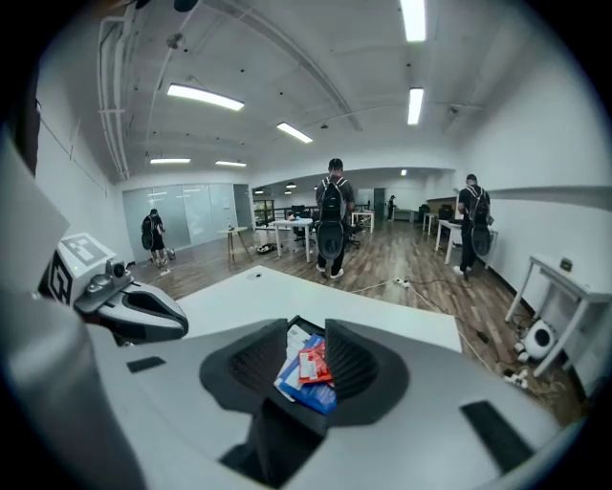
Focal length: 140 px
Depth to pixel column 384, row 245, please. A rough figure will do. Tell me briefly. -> Roughly 3.4 meters from the viewpoint.
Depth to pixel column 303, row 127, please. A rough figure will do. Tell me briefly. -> Roughly 3.3 meters from the viewpoint.
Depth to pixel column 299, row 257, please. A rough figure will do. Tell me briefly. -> Roughly 3.0 meters from the viewpoint.
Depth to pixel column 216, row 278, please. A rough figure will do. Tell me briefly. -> Roughly 2.3 meters from the viewpoint.
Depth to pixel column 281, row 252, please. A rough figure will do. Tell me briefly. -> Roughly 3.3 meters from the viewpoint.
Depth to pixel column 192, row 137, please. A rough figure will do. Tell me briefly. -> Roughly 3.1 meters from the viewpoint.
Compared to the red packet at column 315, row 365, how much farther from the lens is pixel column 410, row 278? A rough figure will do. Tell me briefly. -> By about 1.7 meters.
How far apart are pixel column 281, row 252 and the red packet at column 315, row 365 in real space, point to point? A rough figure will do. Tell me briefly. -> ~3.2 meters
